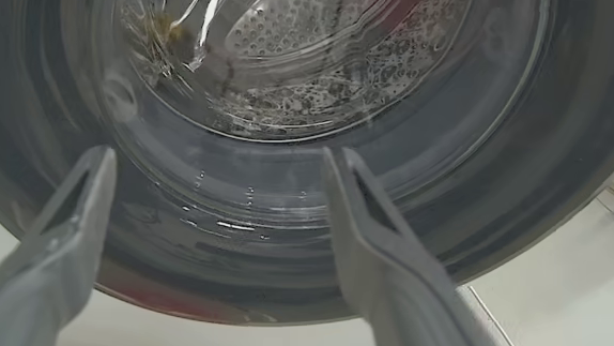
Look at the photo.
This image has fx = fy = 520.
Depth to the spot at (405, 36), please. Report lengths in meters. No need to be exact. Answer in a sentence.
The distance between the lens and the spot at (405, 36) is 0.39 metres.
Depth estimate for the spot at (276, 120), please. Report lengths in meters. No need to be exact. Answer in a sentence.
Seen from the camera, the spot at (276, 120) lies at a depth of 0.42 metres.
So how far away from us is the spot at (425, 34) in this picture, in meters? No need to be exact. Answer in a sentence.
The spot at (425, 34) appears at a camera distance of 0.39 metres.
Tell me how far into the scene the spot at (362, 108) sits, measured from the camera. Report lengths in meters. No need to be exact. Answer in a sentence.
The depth of the spot at (362, 108) is 0.43 metres.
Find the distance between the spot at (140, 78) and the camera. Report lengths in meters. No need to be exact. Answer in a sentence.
As far as I can tell, the spot at (140, 78) is 0.36 metres from the camera.
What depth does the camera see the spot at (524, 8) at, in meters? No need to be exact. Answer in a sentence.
As far as I can tell, the spot at (524, 8) is 0.37 metres from the camera.
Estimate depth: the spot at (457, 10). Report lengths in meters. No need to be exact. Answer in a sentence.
The distance from the camera to the spot at (457, 10) comes out to 0.38 metres.
